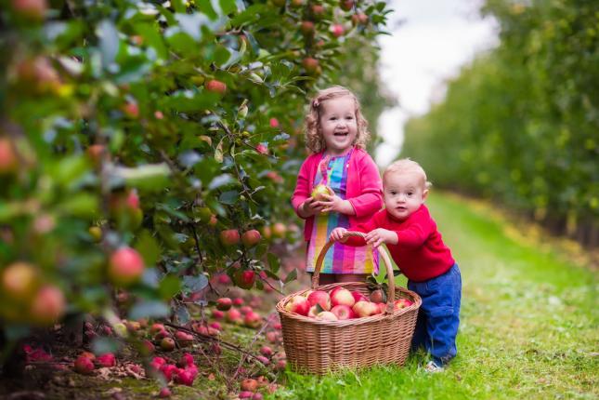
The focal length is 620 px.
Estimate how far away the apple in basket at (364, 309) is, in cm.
305.1
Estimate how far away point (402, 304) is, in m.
3.201
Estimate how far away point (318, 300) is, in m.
3.088
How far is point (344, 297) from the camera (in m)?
3.123
